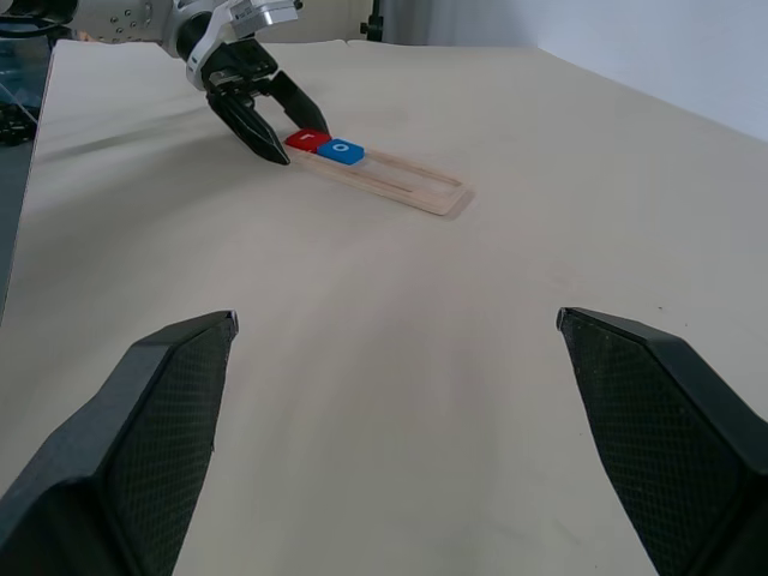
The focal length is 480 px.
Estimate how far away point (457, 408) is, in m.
0.21
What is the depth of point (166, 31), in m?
0.38
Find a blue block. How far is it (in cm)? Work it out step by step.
Pixel: (340, 150)
Edge pixels: (324, 145), (362, 158)
Apparent size = √((362 - 324)² + (158 - 145)²) = 40 px
Actual size ≈ 3.5 cm
Depth = focal length · actual size / apparent size = 480 · 3.5 / 40 = 42.0 cm
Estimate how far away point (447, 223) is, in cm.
33.9
